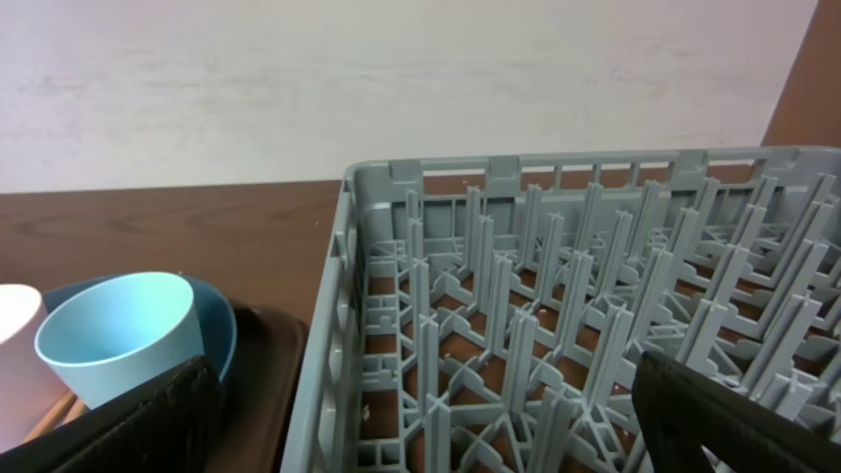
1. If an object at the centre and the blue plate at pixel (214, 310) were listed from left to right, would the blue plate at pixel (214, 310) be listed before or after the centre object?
before
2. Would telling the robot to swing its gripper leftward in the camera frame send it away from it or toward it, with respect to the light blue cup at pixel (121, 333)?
toward it
